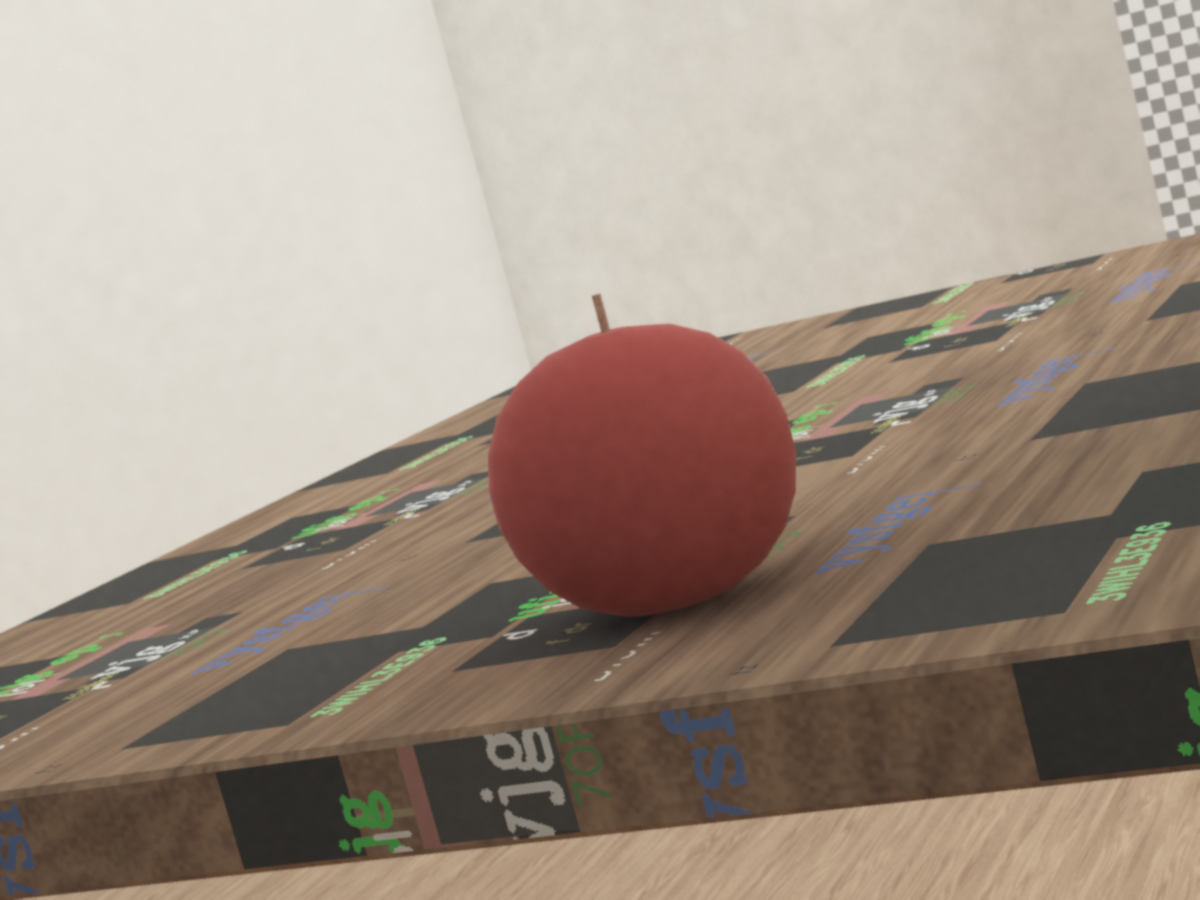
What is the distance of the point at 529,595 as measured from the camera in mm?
648

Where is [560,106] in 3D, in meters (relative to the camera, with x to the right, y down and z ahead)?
(-0.077, -0.671, 4.298)

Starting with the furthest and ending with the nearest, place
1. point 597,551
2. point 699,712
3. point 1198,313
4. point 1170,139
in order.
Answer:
point 1170,139 → point 1198,313 → point 597,551 → point 699,712

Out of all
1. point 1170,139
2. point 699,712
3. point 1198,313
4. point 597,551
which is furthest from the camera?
point 1170,139

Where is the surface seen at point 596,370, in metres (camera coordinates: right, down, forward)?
(-0.001, -0.020, 0.551)

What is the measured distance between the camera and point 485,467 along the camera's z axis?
3.114 feet

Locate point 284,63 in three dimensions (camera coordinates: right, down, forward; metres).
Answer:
(-0.591, -0.724, 4.118)

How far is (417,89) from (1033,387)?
3701 mm

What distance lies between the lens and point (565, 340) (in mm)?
4456

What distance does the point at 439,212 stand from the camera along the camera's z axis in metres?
4.38

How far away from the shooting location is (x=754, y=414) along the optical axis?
0.55 metres

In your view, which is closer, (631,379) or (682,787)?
(682,787)

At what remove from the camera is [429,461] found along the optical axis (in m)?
1.02

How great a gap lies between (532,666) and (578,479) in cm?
5.1

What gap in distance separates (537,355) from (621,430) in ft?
13.06

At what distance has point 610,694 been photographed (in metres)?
0.51

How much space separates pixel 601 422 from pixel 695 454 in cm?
2.4

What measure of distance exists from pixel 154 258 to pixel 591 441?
340.7 cm

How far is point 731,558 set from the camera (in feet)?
1.82

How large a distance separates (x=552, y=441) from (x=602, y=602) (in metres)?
0.04

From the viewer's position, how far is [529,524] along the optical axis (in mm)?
555

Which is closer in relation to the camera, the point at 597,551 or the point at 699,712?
the point at 699,712
